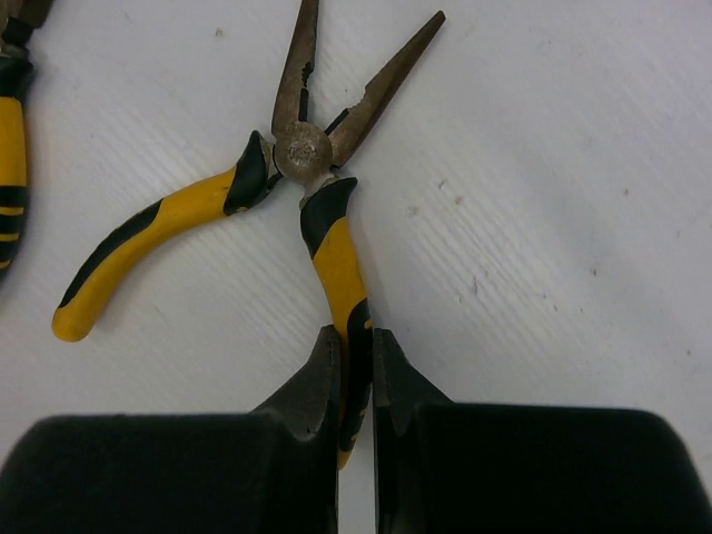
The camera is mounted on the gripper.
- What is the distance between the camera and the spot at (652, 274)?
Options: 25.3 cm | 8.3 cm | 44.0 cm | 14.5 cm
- 14.5 cm
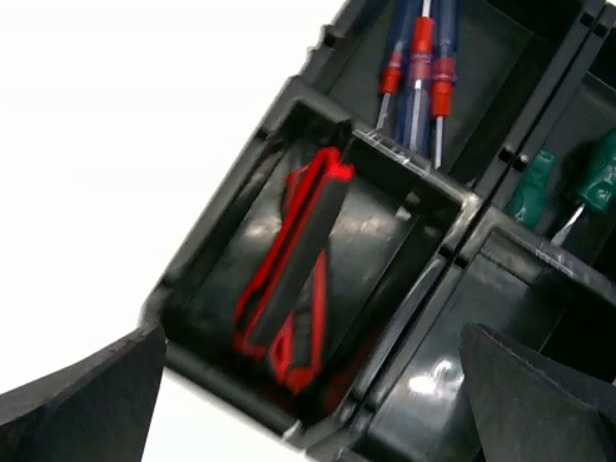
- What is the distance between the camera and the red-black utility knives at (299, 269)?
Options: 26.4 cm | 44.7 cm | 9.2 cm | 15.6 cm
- 26.4 cm
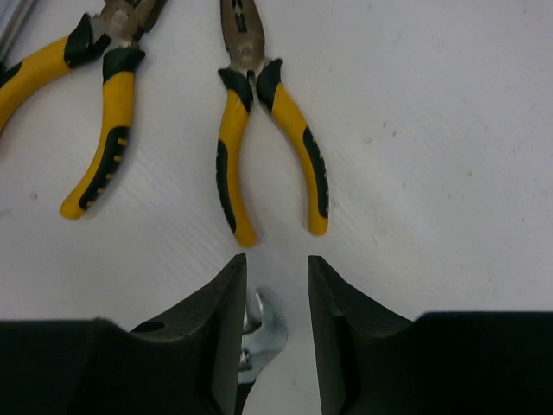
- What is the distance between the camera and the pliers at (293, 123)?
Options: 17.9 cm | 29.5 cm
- 17.9 cm
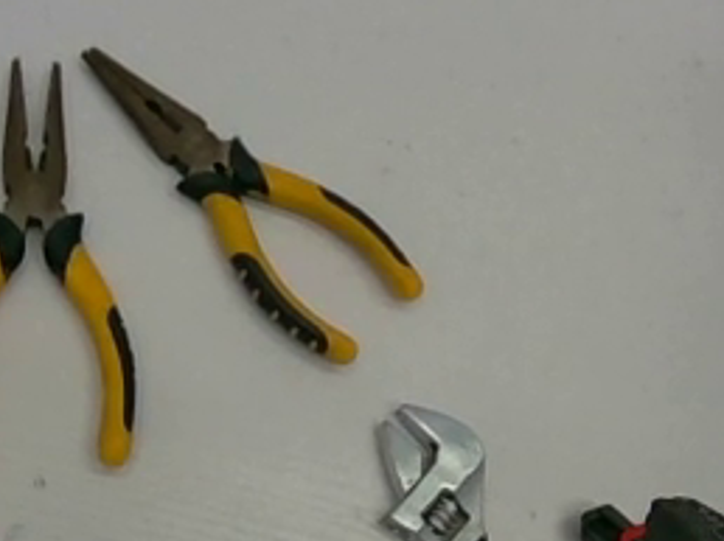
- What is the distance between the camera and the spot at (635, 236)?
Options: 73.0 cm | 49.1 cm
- 49.1 cm
